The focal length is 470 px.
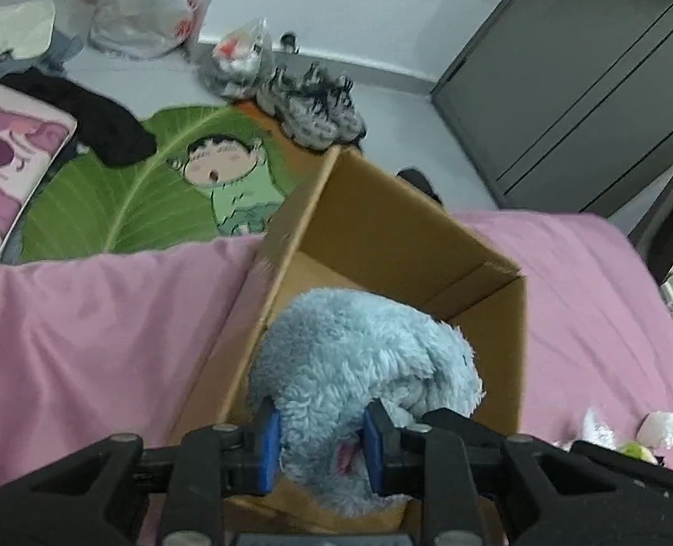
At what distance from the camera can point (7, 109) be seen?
658 mm

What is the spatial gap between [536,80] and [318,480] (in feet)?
4.741

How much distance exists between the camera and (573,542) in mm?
54

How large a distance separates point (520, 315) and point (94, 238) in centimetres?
70.6

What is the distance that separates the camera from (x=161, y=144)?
914mm

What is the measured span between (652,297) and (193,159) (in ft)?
2.936

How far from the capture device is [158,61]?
105.2 centimetres

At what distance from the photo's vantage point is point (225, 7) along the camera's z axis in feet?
3.332

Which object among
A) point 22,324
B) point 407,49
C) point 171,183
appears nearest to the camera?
point 22,324

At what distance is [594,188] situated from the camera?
116.0 cm

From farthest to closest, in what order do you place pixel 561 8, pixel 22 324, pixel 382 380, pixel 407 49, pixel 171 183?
pixel 407 49
pixel 561 8
pixel 171 183
pixel 22 324
pixel 382 380

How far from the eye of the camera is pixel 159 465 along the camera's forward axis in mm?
87

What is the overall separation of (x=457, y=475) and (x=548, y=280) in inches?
17.15

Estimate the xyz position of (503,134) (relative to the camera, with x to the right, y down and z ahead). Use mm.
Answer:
(540, -451, 1391)

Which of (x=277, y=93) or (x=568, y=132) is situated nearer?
(x=277, y=93)

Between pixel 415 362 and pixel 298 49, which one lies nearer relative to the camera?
pixel 415 362

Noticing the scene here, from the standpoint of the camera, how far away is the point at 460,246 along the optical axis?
29.2 centimetres

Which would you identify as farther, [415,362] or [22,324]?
[22,324]

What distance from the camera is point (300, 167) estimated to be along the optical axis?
1068mm

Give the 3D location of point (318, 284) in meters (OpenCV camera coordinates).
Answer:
(-0.013, 0.008, 0.318)

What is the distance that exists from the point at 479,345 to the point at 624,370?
0.287 metres

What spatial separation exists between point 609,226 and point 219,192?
0.726 m

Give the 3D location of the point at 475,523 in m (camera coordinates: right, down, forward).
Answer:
(0.022, 0.039, 0.063)
